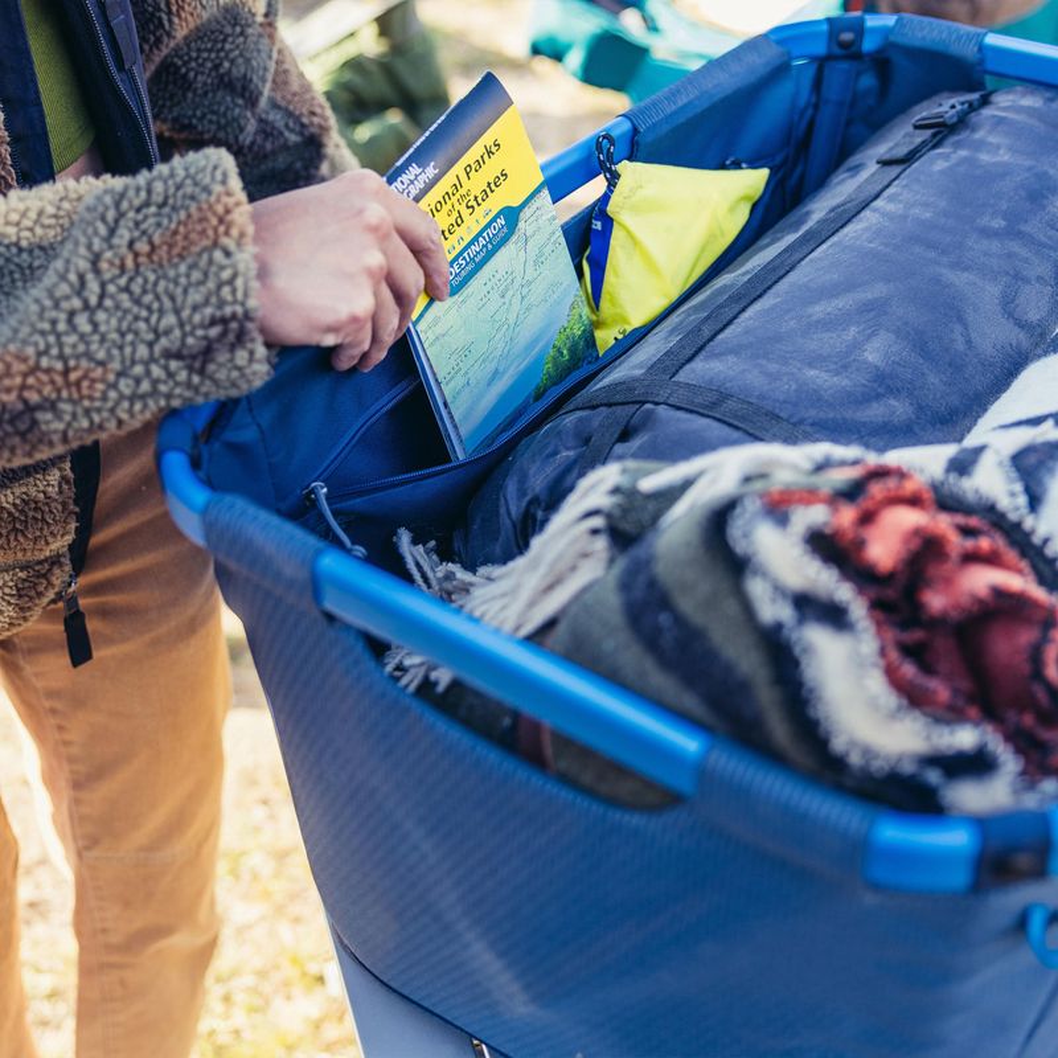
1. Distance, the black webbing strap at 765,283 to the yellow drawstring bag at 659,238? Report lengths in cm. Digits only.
13
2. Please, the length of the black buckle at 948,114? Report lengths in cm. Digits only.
5
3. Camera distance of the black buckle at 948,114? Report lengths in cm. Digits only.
131
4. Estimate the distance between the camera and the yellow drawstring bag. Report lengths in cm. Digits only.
128
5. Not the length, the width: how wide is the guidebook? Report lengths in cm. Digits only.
9
